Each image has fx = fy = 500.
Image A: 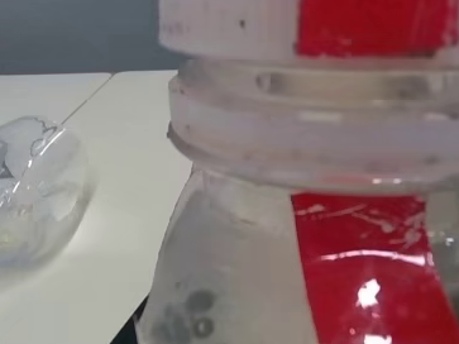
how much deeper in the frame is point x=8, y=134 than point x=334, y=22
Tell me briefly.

By about 25.5 centimeters.

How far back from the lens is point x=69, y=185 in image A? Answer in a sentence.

That's 33.4 centimeters.

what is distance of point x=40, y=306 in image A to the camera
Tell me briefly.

About 26.3 centimeters.

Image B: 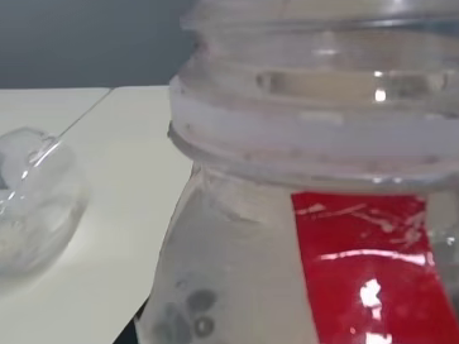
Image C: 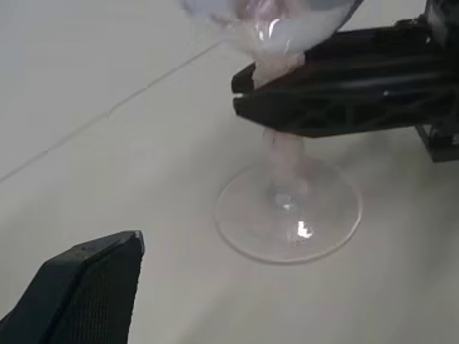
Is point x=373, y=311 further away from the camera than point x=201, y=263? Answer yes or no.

No

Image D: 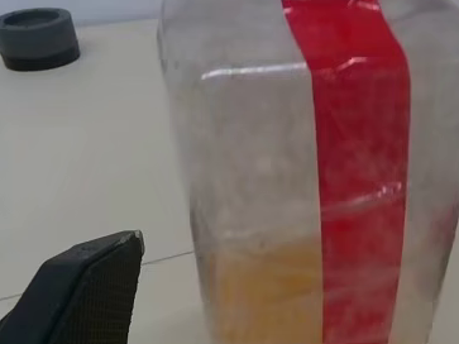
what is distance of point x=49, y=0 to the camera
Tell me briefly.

51.8 centimeters from the camera.

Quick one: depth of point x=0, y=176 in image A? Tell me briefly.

Approximately 29.5 centimeters.

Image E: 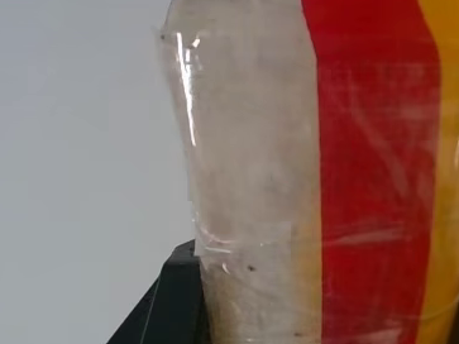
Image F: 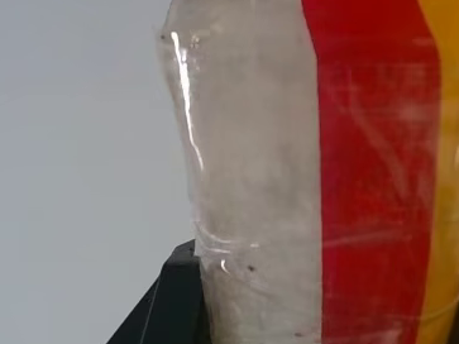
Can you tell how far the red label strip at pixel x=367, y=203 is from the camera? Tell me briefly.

5.7 centimeters or so.

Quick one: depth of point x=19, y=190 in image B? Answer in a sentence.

The camera is 30.8 centimeters from point x=19, y=190 in image B.

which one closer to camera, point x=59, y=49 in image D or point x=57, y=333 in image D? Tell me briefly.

Point x=57, y=333 in image D, it seems.

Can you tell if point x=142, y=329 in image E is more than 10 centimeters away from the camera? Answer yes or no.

No

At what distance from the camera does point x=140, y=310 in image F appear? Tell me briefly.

Depth: 7.0 centimeters.

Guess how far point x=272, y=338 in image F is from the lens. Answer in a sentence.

The camera is 6.6 centimeters from point x=272, y=338 in image F.

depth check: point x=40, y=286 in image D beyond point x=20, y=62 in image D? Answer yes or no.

No

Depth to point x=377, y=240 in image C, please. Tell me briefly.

About 20.3 centimeters from the camera.

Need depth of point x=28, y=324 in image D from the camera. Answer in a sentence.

I'd estimate 6.5 centimeters.

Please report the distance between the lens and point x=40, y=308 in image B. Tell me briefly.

Somewhere near 26.9 centimeters.

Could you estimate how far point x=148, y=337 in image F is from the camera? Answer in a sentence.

It's about 6.5 centimeters away.

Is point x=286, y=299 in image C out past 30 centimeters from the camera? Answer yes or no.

No

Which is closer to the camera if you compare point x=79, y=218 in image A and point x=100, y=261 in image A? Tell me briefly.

Should be point x=100, y=261 in image A.

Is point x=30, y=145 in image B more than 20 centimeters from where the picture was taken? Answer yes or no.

Yes

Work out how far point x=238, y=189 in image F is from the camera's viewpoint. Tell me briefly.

Maybe 6.2 centimeters.

